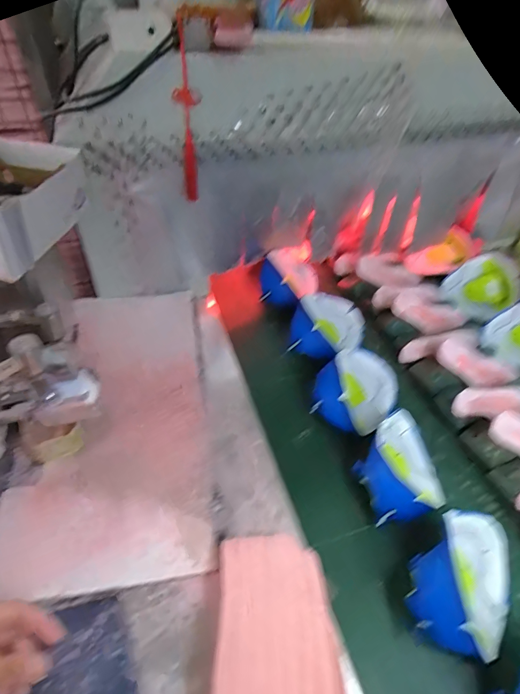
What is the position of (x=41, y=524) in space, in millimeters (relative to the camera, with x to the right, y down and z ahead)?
(-293, 238, 524)

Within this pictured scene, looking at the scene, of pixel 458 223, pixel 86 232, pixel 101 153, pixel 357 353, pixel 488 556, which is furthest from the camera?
pixel 458 223

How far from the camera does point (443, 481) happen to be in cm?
65.2

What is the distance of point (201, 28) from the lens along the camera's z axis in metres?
0.576

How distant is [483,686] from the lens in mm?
460

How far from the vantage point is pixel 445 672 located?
0.468 m

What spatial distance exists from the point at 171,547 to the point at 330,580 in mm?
219

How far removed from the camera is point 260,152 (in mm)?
730

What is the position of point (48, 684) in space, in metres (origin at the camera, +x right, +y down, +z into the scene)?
(-0.228, 0.364, 0.421)

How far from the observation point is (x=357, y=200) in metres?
0.878

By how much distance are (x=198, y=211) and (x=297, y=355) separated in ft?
1.144

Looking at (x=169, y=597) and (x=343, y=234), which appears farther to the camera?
(x=343, y=234)

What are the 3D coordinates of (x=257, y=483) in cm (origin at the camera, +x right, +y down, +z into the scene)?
(-0.4, 21.0, 60.3)

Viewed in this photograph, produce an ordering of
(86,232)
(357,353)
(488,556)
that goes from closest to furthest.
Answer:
(488,556) → (86,232) → (357,353)

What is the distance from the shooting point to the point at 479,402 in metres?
0.690

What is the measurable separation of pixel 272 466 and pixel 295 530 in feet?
0.337

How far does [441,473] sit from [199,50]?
2.564ft

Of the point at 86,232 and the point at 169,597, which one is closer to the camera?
the point at 169,597

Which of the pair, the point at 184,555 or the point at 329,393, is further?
the point at 329,393

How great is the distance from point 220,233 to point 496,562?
739 mm

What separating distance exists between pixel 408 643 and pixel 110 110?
2.781ft

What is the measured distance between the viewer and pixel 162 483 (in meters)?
0.584

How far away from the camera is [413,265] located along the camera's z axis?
1073 mm
